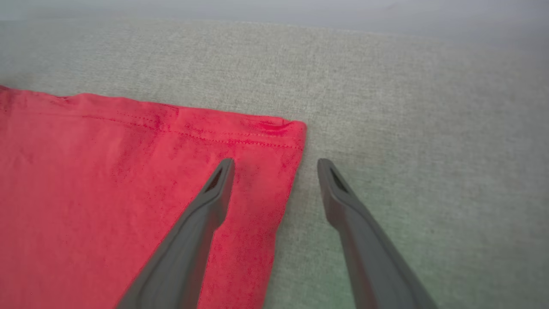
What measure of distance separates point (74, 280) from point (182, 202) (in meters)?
0.08

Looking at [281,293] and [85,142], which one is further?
[85,142]

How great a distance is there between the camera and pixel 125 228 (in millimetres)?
131

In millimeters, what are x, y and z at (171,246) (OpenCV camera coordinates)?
(-32, 29, 64)

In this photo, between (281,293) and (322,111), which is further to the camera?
(322,111)

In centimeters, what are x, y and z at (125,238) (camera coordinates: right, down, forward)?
(-9.3, 5.5, 12.8)

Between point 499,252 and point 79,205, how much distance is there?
26.4 cm

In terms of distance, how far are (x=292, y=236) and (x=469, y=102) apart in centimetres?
15.3

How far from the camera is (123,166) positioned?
14.5 cm

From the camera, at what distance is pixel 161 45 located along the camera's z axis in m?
0.19

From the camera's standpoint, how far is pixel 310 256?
11.5cm

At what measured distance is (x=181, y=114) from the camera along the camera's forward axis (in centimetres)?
15.5

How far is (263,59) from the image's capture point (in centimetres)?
16.9

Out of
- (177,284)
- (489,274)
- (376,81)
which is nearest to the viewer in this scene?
(177,284)

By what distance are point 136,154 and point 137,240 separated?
0.06 m

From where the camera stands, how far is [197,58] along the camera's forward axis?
0.18 meters

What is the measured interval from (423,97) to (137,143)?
0.679ft

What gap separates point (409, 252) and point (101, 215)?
0.19 metres

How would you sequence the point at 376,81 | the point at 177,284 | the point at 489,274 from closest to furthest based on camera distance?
the point at 177,284 → the point at 489,274 → the point at 376,81

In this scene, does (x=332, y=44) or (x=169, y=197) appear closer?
(x=169, y=197)

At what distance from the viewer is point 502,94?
0.14m

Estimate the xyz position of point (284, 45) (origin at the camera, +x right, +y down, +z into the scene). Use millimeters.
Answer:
(10, -89, 173)

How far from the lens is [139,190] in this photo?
0.14 metres
